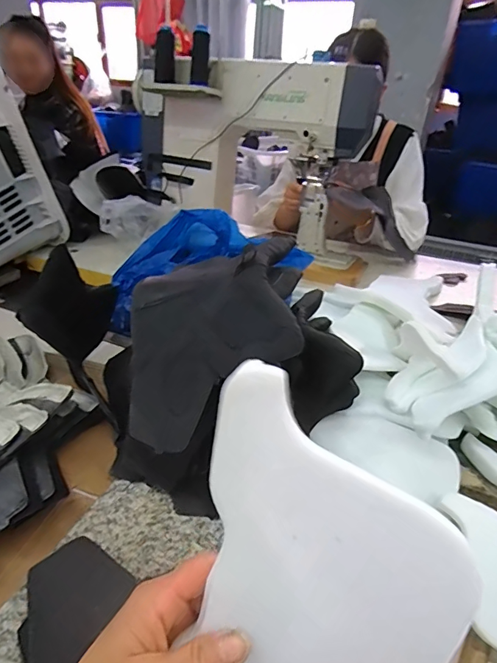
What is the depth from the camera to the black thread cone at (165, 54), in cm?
95.0
